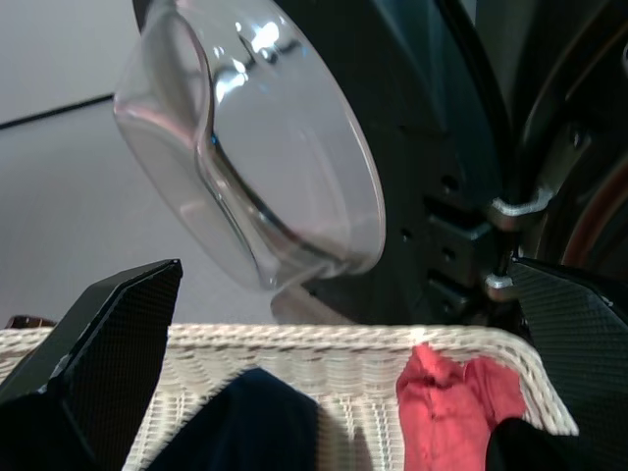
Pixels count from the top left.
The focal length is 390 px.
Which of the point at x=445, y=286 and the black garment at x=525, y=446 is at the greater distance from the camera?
the point at x=445, y=286
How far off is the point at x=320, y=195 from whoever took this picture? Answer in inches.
10.2 in
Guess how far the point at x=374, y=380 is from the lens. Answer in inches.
11.2 in
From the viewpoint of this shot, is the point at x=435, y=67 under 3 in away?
no
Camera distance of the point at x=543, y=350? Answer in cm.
9.4 cm
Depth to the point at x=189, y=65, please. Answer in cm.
26.8 cm
